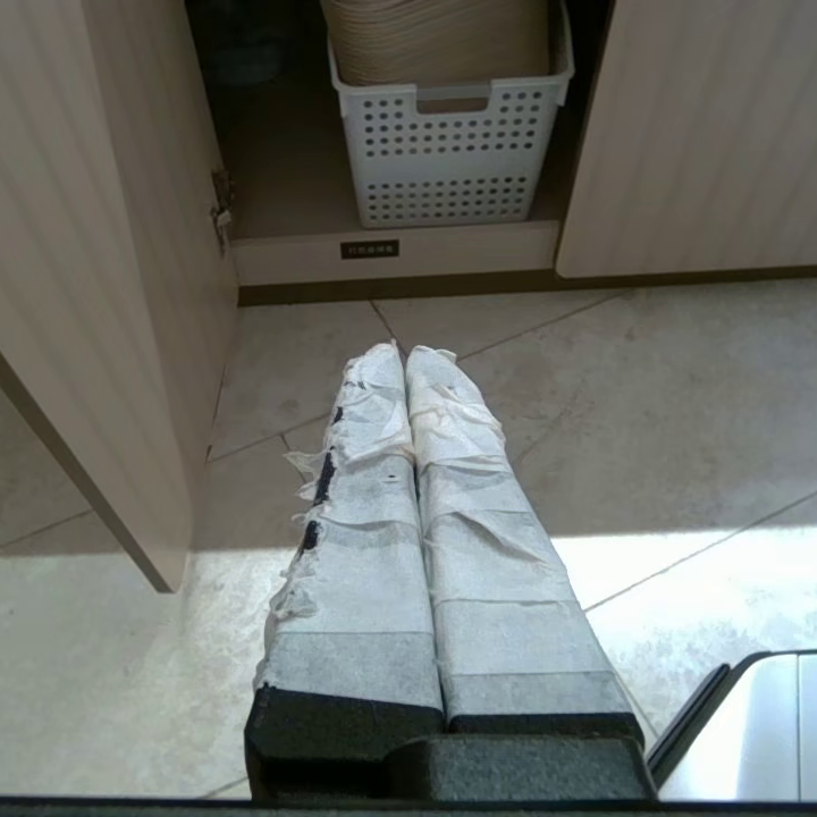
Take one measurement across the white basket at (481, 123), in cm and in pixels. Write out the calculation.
Physical size ≈ 23.2 cm
Edges: (349, 149), (555, 109)
Apparent size = √((555 − 349)² + (149 − 109)²) = 210 px
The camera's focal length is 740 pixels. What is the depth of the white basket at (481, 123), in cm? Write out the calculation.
Depth = focal length × physical size / apparent size = 740 × 23.2 / 210 = 81.8 cm
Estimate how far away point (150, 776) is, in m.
0.671
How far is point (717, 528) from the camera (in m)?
0.761
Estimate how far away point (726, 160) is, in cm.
77.0
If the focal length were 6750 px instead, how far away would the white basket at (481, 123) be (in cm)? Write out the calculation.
Depth = focal length × physical size / apparent size = 6750 × 23.2 / 210 = 745.7 cm
